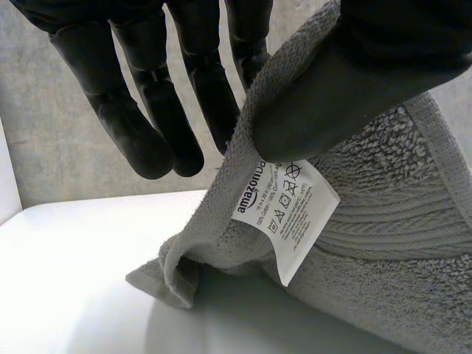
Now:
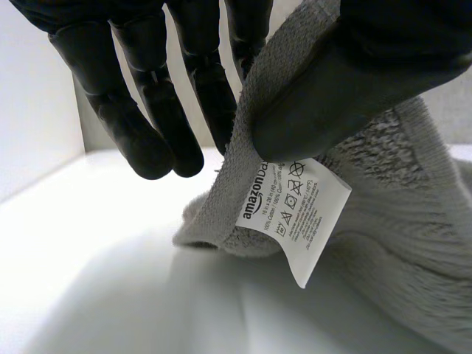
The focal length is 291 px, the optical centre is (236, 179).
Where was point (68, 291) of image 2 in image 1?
out of view
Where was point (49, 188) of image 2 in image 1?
out of view
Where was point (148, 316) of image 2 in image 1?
out of view
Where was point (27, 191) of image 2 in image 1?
out of view
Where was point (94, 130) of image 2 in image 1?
[32, 184]
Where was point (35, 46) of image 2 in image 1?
out of view
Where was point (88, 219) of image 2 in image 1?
[12, 297]
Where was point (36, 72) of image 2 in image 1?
out of view
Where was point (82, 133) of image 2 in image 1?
[19, 188]
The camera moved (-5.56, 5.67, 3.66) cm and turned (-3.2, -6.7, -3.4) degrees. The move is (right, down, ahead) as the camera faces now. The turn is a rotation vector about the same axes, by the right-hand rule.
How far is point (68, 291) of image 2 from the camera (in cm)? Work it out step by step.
Same point in image 1: out of view, so can't triangulate
Depth by eye ≈ 22.3 cm
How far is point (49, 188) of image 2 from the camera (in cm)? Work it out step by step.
Same point in image 1: out of view, so can't triangulate
Depth by eye ≈ 42.7 cm
